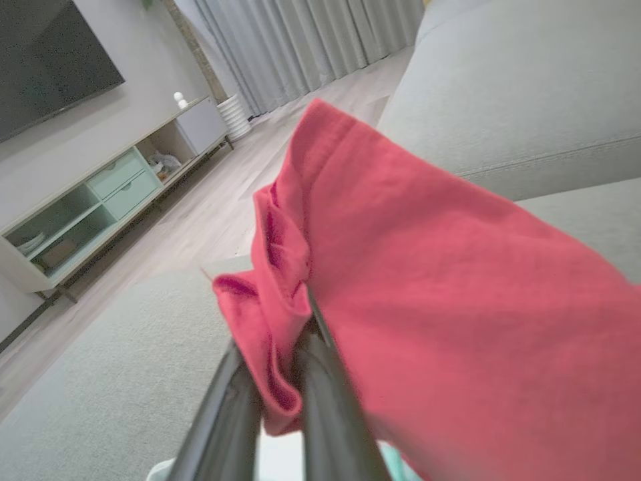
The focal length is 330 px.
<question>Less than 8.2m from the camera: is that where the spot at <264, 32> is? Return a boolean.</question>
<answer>True</answer>
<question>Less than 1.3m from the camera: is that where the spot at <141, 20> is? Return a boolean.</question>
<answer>False</answer>
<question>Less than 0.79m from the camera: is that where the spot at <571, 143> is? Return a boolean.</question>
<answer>True</answer>
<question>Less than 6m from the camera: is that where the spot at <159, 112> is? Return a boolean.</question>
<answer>True</answer>
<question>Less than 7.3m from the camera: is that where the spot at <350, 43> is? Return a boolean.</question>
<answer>True</answer>
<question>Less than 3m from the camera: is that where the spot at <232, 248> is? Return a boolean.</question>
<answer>True</answer>
